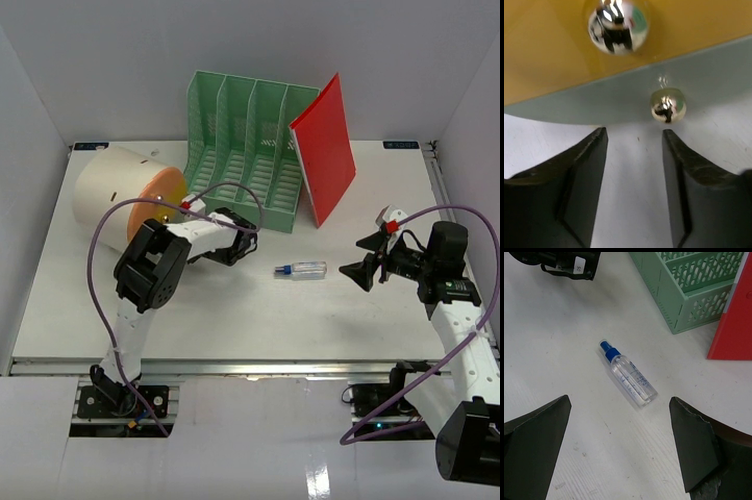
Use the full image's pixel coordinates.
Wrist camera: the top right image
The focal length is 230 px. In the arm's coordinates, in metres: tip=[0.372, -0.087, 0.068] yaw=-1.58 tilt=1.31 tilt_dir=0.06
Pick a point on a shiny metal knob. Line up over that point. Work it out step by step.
Shiny metal knob: pixel (618, 19)
Spot straight below the gripper: (652, 152)
Gap right in the image ≈ 0.020 m (as if seen from straight overhead; perspective puts the point's pixel left of the landing spot)
Gap up in the image ≈ 0.014 m
Image right, in the arm's axes = (cos(yaw), sin(yaw)) = (cos(-1.58), sin(-1.58)) = (-0.009, -1.000)
Image up, in the arm's axes = (-sin(yaw), cos(yaw)) = (1.000, -0.009)
Move = gap right × image right + gap up × image up = 0.020 × (-0.009, -1.000) + 0.014 × (1.000, -0.009) = (0.014, -0.020) m
Target = tip + move = (0.372, -0.087) + (0.014, -0.020) = (0.386, -0.107) m
Distance to move = √(0.014² + (-0.020)²) = 0.024 m
Lined up already (within 0.02 m)? 0.024 ≥ 0.02, so no
